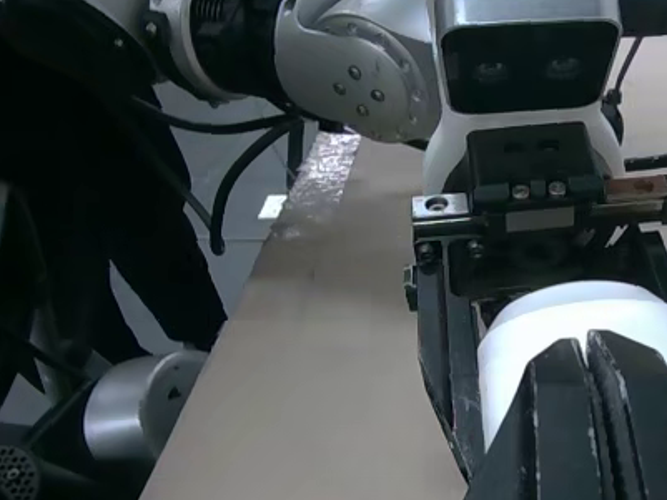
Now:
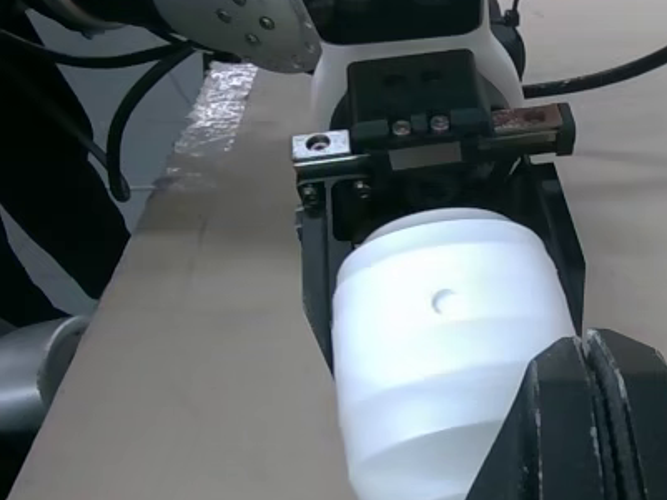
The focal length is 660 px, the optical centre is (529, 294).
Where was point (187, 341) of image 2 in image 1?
[294, 382]
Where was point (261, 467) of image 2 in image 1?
out of view
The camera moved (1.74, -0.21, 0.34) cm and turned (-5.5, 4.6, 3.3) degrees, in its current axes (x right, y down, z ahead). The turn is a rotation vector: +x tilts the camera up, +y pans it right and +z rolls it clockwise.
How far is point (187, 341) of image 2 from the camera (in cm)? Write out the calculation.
In image 1: (294, 382)
Lens distortion: small
With the camera's turn undone = (294, 382) rotated by (5.5, -4.6, -3.3) degrees = (239, 335)
Disparity in x = 239 − 187 = 52 px
Pixels from centre = 239 − 529 = -290 px
Depth = (focal length × move right − pixels from centre × move ahead) ÷ disparity = (660 × 1.74 − (-290) × 0.34) ÷ 52 = (1148.4 − (-98.6)) ÷ 52 = 1247 ÷ 52 = 24.0 cm
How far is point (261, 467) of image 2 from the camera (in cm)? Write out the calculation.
In image 1: out of view, so can't triangulate
Estimated depth ≈ 20.0 cm
